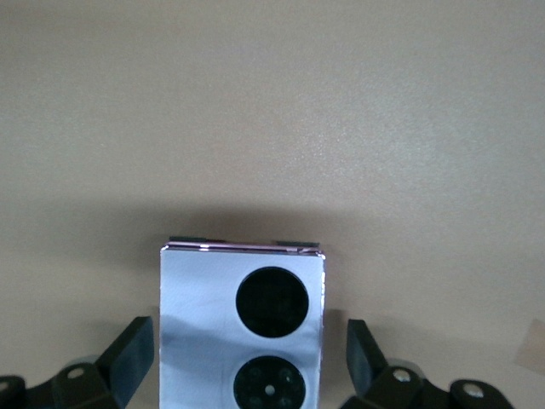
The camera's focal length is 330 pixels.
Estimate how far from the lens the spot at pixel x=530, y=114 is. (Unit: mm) 153 mm
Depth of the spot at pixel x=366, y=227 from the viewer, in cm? 15.9 cm
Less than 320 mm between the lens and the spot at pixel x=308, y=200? yes
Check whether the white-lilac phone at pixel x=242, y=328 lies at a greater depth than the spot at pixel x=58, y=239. no
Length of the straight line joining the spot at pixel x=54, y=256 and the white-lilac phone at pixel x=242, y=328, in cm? 10.6 cm
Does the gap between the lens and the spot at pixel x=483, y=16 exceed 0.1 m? yes
